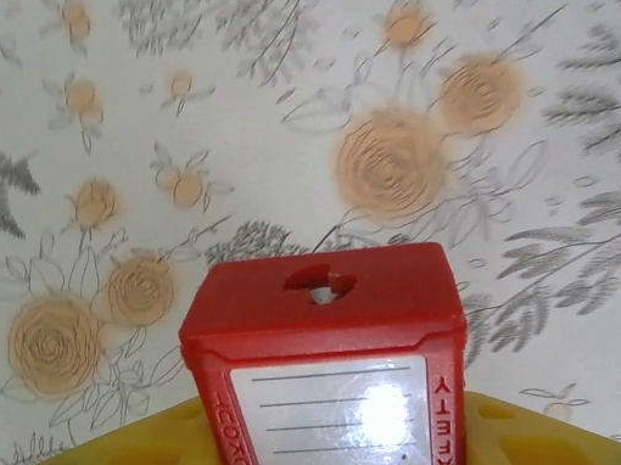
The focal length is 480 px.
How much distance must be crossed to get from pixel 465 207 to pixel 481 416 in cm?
10.4

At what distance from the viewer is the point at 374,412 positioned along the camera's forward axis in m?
0.065

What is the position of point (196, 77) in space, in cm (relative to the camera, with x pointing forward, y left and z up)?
(19.1, 4.5, 6.1)

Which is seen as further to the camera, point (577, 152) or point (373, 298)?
point (577, 152)

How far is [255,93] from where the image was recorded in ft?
0.610

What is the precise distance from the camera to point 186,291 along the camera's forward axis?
183mm

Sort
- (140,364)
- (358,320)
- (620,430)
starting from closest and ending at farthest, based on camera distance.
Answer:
(358,320), (620,430), (140,364)

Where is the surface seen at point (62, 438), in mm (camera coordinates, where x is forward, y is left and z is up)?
(186, 96, -80)

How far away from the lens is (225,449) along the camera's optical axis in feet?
0.231

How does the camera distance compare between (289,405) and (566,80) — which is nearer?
(289,405)

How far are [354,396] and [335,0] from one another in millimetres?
164

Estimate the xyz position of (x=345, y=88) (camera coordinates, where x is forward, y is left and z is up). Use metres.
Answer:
(0.180, -0.013, 0.054)

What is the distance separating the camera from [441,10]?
0.176 m

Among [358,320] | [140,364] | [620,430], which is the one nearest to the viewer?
[358,320]

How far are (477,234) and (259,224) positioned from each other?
8.0 cm

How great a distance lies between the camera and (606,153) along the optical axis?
161 millimetres

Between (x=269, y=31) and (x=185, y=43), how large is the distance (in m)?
0.034

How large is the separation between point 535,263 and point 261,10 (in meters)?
0.141

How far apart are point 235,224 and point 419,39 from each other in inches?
3.86

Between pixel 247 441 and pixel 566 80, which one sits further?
pixel 566 80

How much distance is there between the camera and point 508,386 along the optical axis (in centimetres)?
16.0

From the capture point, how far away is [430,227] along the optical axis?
16.9 centimetres

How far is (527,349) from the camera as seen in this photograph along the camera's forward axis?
6.28 inches
